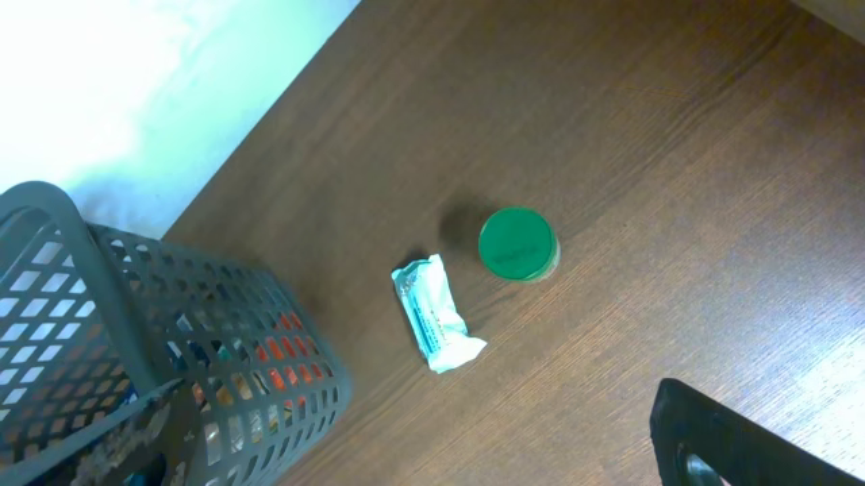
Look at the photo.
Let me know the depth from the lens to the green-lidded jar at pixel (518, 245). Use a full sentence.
Seen from the camera, the green-lidded jar at pixel (518, 245) lies at a depth of 38.9 cm.
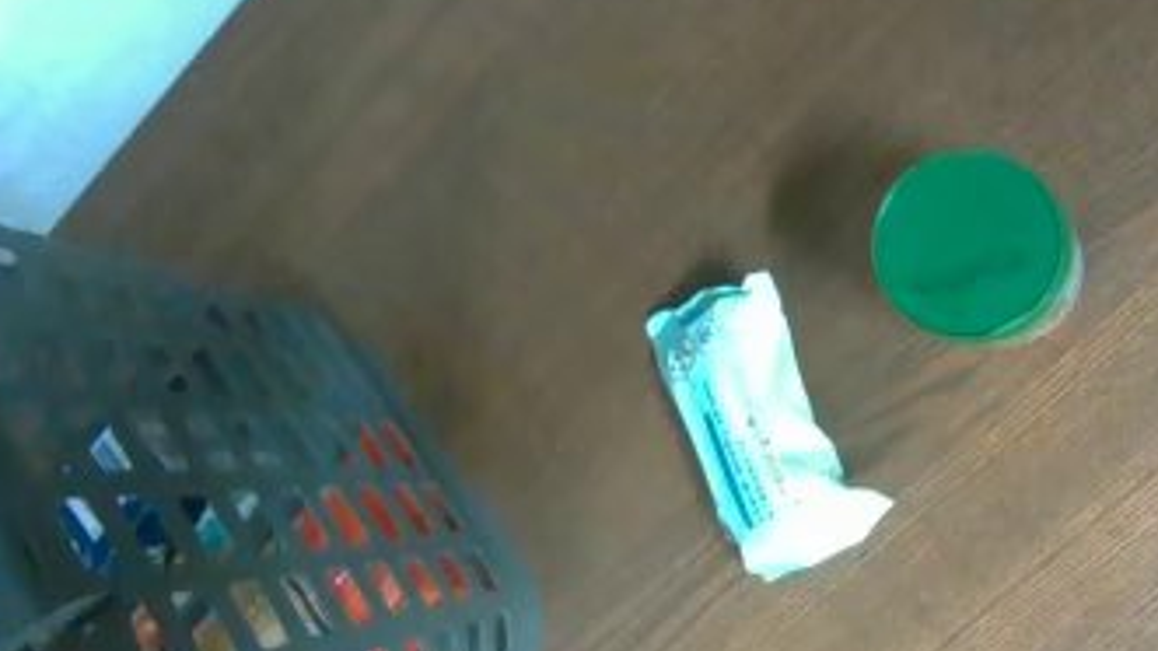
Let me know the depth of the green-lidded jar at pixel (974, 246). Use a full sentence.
Seen from the camera, the green-lidded jar at pixel (974, 246) lies at a depth of 38.9 cm.
